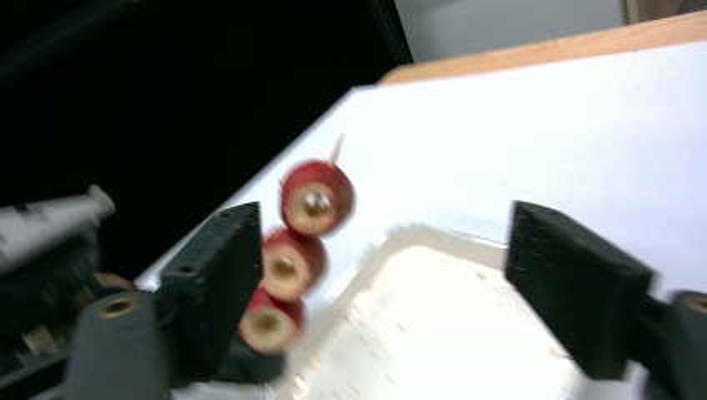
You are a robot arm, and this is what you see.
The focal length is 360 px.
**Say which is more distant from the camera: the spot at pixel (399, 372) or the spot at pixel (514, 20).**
Seen from the camera, of the spot at pixel (399, 372) and the spot at pixel (514, 20) the further one is the spot at pixel (514, 20).

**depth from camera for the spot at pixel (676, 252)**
The spot at pixel (676, 252) has a depth from the camera of 17.5 cm.

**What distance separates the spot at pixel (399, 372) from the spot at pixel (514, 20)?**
Taking depth into account, the spot at pixel (399, 372) and the spot at pixel (514, 20) are 161.7 cm apart.

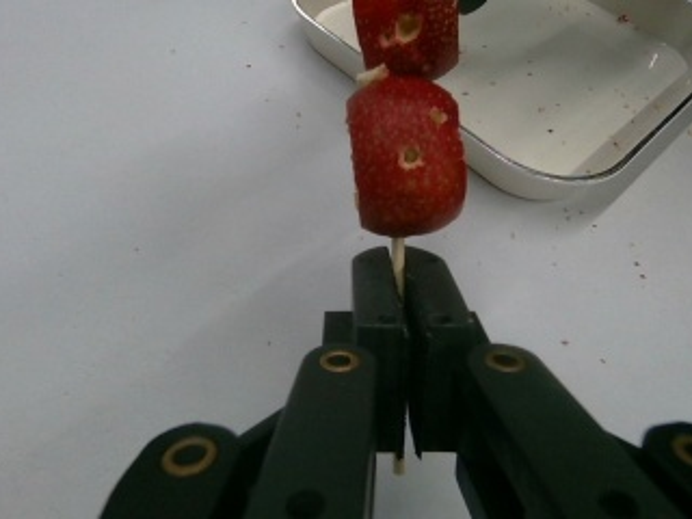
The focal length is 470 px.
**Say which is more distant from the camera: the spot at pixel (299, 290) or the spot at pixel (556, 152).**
Seen from the camera, of the spot at pixel (299, 290) and the spot at pixel (556, 152) the further one is the spot at pixel (556, 152).

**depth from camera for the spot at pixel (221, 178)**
The spot at pixel (221, 178) has a depth from the camera of 15.8 cm.

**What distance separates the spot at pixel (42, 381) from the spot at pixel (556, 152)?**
Taking depth into account, the spot at pixel (42, 381) and the spot at pixel (556, 152) are 18.0 cm apart.

